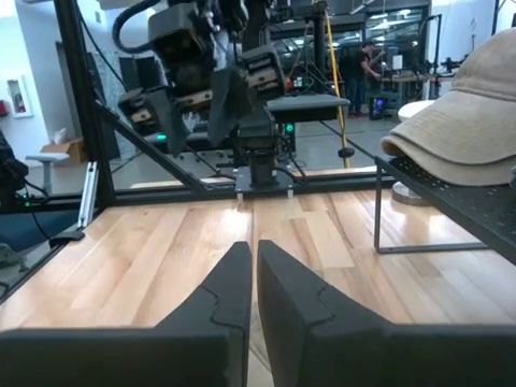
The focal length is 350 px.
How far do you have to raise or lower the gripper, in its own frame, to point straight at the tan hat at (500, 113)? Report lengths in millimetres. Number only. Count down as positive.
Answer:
-16
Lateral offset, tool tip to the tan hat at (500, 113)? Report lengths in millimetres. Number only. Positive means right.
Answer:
+249
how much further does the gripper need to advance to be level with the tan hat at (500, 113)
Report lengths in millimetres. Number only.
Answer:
233
